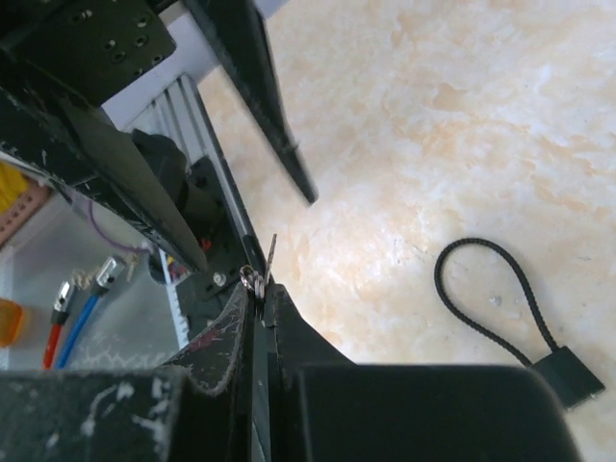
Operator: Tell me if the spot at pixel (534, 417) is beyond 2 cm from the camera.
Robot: Yes
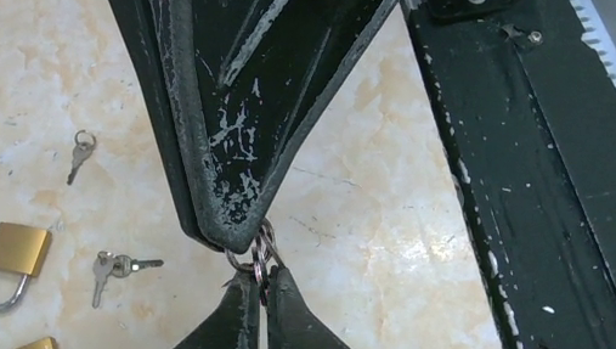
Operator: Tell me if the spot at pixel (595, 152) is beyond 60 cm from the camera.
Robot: No
